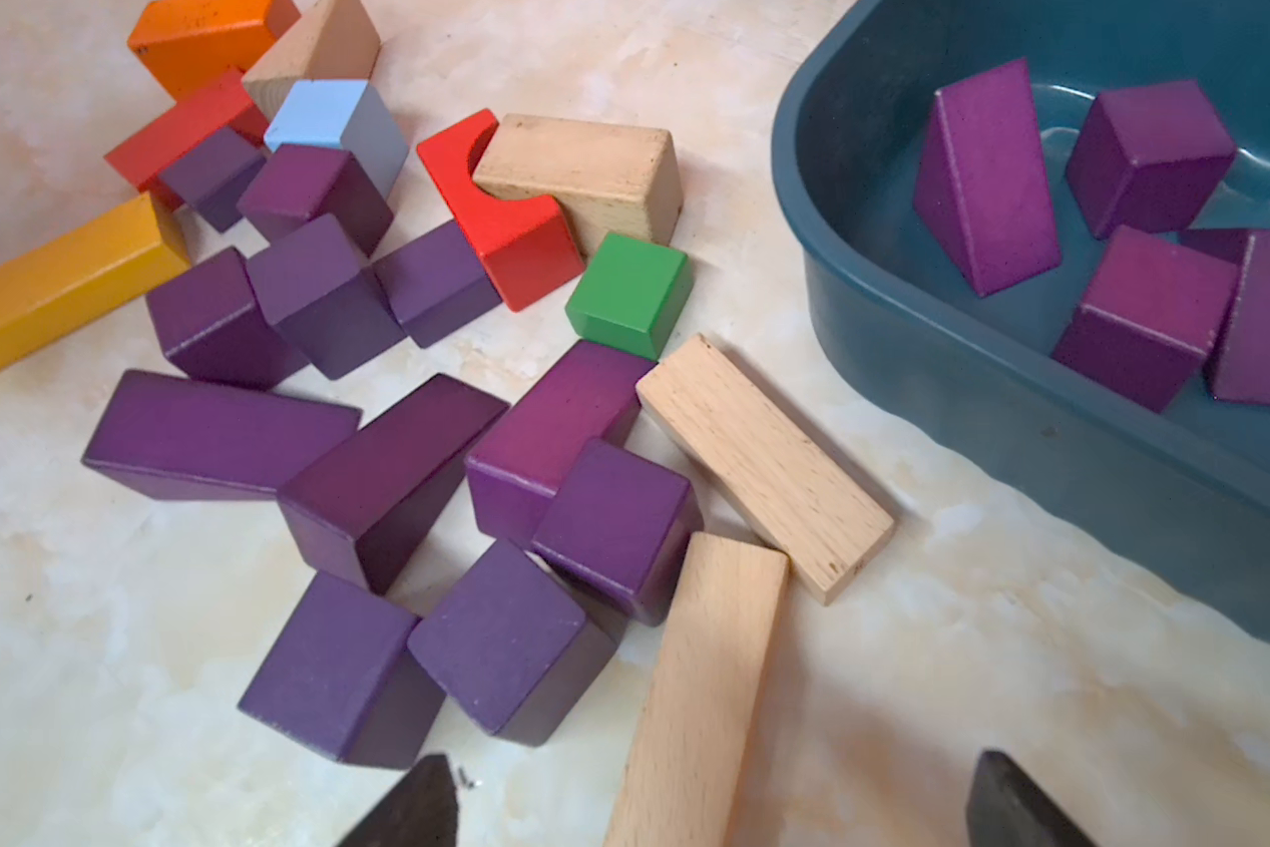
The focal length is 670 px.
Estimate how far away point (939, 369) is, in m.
0.15
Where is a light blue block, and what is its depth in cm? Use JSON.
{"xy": [330, 112], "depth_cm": 23.8}
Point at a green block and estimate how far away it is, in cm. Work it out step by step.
Pixel: (637, 284)
Endpoints: (606, 345), (654, 243)
Apparent span = sqrt((654 - 606)**2 + (345 - 243)**2) = 113 px
Physical span ~ 3.4 cm
Distance = focal length * physical span / apparent span = 670 * 3.4 / 113 = 20.2 cm
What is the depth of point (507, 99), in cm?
27.8
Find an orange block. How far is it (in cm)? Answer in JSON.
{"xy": [195, 37], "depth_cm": 27.3}
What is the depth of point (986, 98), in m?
0.19
